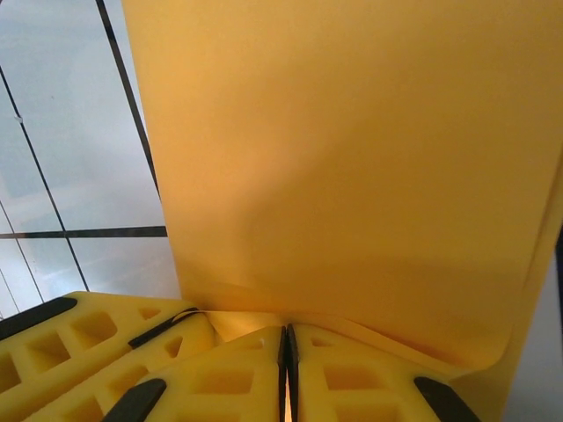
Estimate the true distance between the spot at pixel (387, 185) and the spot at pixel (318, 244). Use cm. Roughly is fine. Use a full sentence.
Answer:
The spot at pixel (318, 244) lies at a distance from the spot at pixel (387, 185) of about 2 cm.
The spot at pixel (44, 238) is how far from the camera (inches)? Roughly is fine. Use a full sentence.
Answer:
The camera sees the spot at pixel (44, 238) at a depth of 8 in.
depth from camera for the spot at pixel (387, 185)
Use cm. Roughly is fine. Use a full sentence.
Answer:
Seen from the camera, the spot at pixel (387, 185) lies at a depth of 6 cm.
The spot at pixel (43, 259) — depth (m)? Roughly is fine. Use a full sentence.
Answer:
Relative to the camera, the spot at pixel (43, 259) sits at a depth of 0.22 m.
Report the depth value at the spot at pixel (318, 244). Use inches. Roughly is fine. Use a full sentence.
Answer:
Relative to the camera, the spot at pixel (318, 244) sits at a depth of 3 in.
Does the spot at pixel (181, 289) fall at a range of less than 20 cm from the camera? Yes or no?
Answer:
yes
